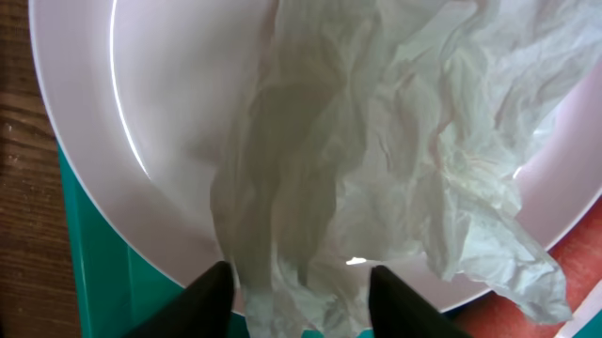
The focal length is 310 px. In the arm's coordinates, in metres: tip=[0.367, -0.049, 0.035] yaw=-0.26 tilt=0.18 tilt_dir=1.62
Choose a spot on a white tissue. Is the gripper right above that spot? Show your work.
White tissue: pixel (410, 88)
Where the gripper would land: (299, 277)
Gap right in the picture ≈ 0.032 m
Gap up in the picture ≈ 0.057 m
Picture right, in the arm's axes = (cos(yaw), sin(yaw)) = (cos(-0.26), sin(-0.26)) = (0.966, -0.257)
Picture up, in the arm's axes = (-sin(yaw), cos(yaw)) = (0.257, 0.966)
Move = gap right × picture right + gap up × picture up = 0.032 × (0.966, -0.257) + 0.057 × (0.257, 0.966) = (0.046, 0.047) m
Target = tip + move = (0.367, -0.049) + (0.046, 0.047) = (0.413, -0.002) m
Distance to move = √(0.046² + 0.047²) = 0.066 m
Lined up (within 0.02 m)? 0.066 ≥ 0.02, so no
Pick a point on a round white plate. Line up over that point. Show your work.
Round white plate: pixel (143, 60)
Where the gripper would land: (299, 277)
Gap right in the picture ≈ -0.060 m
Gap up in the picture ≈ 0.066 m
Picture right, in the arm's axes = (cos(yaw), sin(yaw)) = (cos(-0.26), sin(-0.26)) = (0.966, -0.257)
Picture up, in the arm's axes = (-sin(yaw), cos(yaw)) = (0.257, 0.966)
Move = gap right × picture right + gap up × picture up = -0.060 × (0.966, -0.257) + 0.066 × (0.257, 0.966) = (-0.041, 0.079) m
Target = tip + move = (0.367, -0.049) + (-0.041, 0.079) = (0.326, 0.030) m
Distance to move = √((-0.041)² + 0.079²) = 0.089 m
Lined up before moving (within 0.02 m)? 0.089 ≥ 0.02, so no
